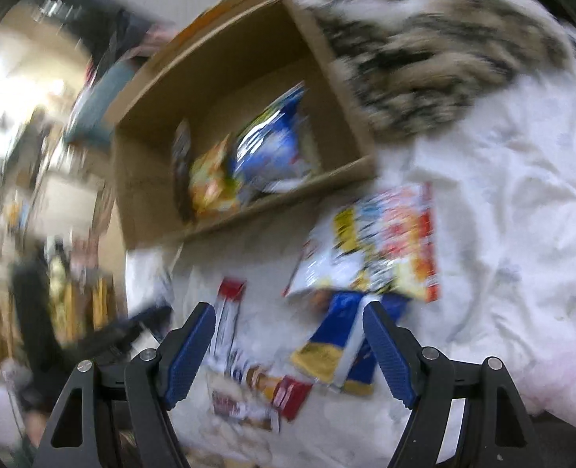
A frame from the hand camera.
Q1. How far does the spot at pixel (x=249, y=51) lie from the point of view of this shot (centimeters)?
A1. ~21.0 centimeters.

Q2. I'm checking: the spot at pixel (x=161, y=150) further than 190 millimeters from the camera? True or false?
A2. True.

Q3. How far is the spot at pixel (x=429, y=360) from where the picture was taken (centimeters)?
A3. ~6.6 centimeters.

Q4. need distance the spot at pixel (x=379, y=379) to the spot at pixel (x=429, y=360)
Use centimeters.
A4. ~12.2 centimeters.

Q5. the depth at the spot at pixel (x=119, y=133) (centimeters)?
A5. ~25.7 centimeters.

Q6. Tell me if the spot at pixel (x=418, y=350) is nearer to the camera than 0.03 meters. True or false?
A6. False.

